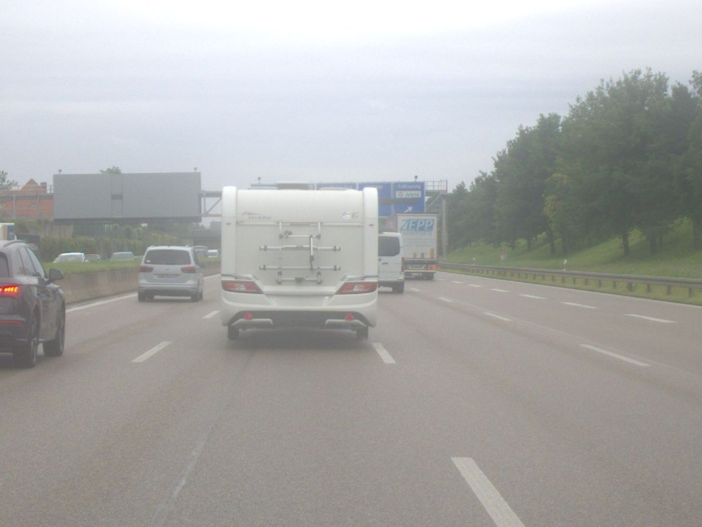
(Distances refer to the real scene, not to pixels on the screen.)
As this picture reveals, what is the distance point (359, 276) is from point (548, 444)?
13089mm

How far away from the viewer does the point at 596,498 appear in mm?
12167

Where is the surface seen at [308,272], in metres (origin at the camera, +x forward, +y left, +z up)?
(28.51, 0.63, -0.13)

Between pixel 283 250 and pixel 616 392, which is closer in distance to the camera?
pixel 616 392

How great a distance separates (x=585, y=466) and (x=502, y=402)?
5639mm

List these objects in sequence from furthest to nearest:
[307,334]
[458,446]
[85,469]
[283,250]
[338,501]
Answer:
[307,334], [283,250], [458,446], [85,469], [338,501]

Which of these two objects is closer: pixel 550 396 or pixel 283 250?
pixel 550 396

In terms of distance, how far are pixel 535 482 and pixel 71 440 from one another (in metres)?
4.38

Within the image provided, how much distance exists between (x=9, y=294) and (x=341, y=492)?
10825 mm

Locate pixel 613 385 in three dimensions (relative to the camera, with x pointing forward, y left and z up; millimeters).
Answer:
(22471, -3076, -1420)

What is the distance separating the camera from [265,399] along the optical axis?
1976 centimetres

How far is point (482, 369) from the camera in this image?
25.3 metres

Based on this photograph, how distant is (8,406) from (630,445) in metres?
6.33

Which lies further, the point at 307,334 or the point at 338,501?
the point at 307,334

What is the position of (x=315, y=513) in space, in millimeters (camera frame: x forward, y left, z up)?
(11207, 205, -1458)

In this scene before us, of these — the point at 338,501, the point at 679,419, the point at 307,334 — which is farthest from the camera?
the point at 307,334

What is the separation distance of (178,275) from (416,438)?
4086 cm

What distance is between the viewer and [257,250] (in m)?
28.5

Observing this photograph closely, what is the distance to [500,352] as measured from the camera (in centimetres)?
2934

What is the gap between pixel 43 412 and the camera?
17.9m

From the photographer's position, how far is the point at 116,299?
56299 millimetres

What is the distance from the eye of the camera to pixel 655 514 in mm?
11534

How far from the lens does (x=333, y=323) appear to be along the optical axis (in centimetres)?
2839
